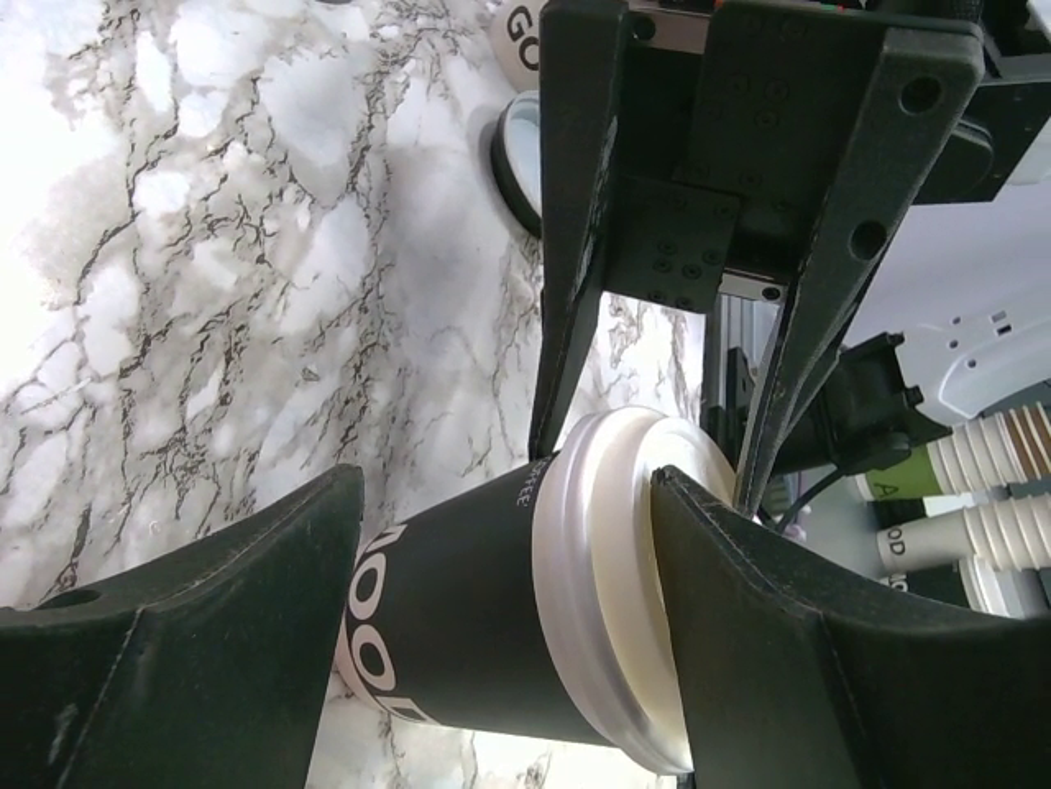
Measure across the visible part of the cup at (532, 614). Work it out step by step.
Real span ≈ 7.7 cm
Edges: (509, 732), (569, 436)
Span in pixels = √((569 - 509)² + (732 - 436)²) = 302 px
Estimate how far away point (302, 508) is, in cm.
11.6
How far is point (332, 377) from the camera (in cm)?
23.2
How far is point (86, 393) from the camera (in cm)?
16.7
